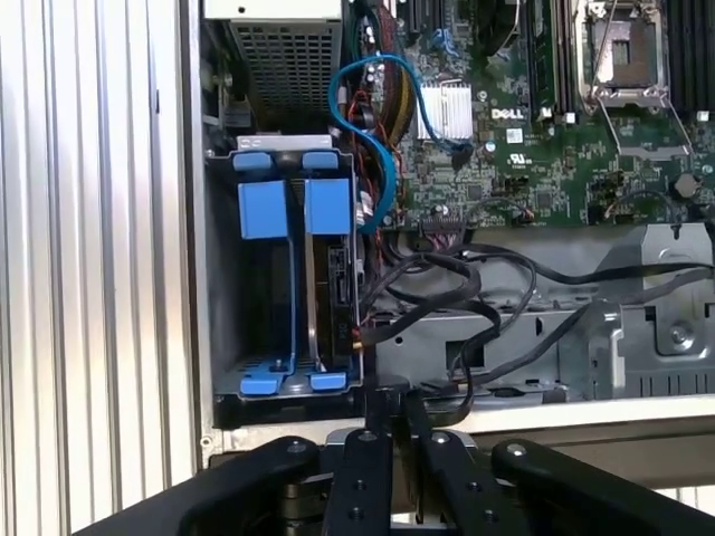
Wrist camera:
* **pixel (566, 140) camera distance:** 363 millimetres
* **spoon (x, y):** No spoon in view
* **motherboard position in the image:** (535, 144)
